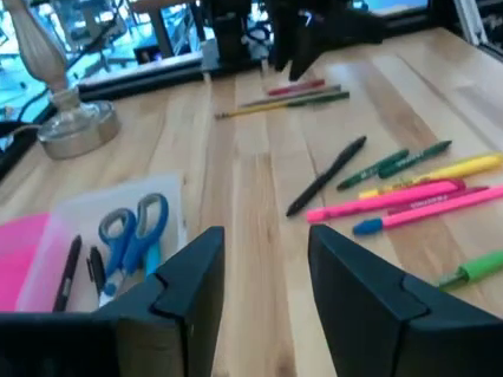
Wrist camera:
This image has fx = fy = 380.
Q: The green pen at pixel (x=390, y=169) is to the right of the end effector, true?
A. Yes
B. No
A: A.
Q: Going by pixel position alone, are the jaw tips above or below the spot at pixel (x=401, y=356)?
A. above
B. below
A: A.
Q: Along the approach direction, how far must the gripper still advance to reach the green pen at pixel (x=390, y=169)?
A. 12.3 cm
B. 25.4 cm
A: B.
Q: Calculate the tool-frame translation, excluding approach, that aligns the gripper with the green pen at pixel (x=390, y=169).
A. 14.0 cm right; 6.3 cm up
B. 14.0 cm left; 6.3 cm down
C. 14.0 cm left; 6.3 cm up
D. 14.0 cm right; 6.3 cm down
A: D.
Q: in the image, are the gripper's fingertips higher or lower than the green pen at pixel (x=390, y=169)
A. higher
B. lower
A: B.
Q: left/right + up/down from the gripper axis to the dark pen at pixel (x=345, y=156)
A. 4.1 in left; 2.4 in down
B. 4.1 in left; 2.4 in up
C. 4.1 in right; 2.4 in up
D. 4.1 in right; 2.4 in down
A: D.
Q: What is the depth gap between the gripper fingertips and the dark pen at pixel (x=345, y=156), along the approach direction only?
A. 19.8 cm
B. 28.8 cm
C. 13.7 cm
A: B.
